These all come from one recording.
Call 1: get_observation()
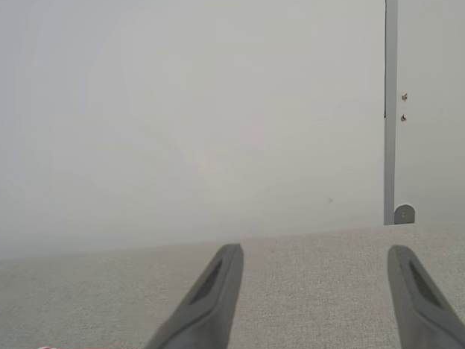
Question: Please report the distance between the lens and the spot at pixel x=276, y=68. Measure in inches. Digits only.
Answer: 23.4

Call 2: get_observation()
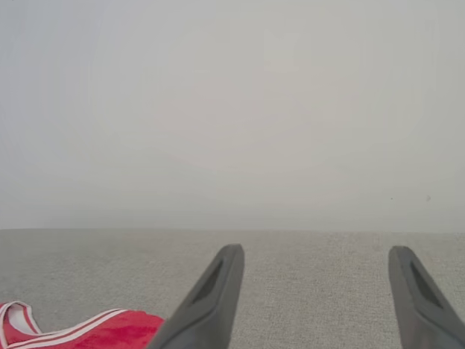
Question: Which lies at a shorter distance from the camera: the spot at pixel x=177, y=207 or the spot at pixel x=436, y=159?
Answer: spot at pixel x=436, y=159

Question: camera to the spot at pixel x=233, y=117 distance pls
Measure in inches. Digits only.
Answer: 25.5

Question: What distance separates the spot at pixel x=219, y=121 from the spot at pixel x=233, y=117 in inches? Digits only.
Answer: 1.0

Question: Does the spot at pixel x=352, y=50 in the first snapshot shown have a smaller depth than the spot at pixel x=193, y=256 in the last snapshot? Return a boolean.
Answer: False

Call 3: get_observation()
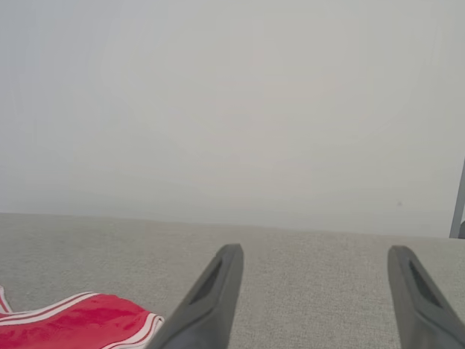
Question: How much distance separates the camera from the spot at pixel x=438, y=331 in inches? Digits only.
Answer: 2.8

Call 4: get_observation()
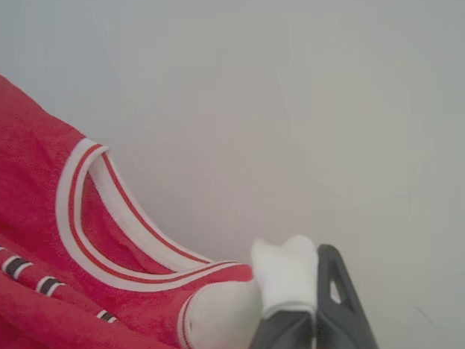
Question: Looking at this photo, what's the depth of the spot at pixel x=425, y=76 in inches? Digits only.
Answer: 7.1

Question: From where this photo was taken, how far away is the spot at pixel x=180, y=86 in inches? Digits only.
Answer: 12.5

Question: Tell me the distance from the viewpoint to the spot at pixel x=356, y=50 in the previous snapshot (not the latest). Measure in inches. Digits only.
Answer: 22.0

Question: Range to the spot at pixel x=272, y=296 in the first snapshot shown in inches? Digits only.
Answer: 14.8

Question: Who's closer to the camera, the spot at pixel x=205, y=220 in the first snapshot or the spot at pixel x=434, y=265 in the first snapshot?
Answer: spot at pixel x=434, y=265 in the first snapshot

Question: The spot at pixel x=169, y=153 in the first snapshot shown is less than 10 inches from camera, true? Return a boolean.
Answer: False

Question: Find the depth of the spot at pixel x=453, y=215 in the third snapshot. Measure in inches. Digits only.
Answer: 23.9

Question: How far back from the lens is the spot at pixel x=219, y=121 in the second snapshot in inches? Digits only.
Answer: 25.9

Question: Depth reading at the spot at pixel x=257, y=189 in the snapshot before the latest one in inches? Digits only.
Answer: 27.7

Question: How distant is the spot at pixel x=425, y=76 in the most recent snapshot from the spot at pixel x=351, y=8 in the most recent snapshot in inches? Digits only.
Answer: 2.1

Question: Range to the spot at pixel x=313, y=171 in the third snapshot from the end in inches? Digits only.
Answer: 25.2

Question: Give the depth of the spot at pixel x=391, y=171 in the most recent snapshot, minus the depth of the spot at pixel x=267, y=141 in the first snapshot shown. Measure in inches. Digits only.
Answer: -17.3

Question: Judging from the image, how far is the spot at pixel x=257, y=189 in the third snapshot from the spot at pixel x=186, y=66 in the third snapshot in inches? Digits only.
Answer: 9.6

